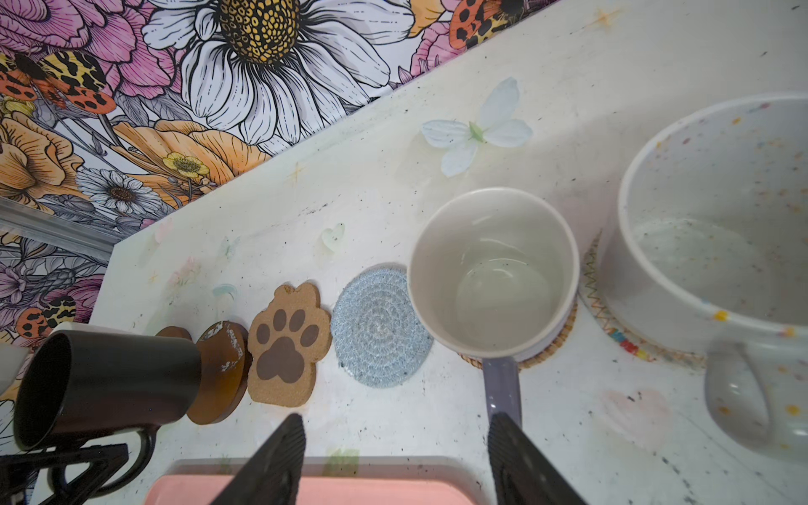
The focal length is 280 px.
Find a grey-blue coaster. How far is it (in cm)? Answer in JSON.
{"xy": [381, 324], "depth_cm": 26.0}
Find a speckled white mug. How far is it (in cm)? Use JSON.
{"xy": [708, 217], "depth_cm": 16.9}
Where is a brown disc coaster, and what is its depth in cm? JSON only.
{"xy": [223, 375], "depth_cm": 32.1}
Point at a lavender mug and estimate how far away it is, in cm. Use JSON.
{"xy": [493, 271], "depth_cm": 22.3}
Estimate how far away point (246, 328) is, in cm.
34.6
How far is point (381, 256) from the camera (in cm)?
29.2
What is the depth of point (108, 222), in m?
0.593
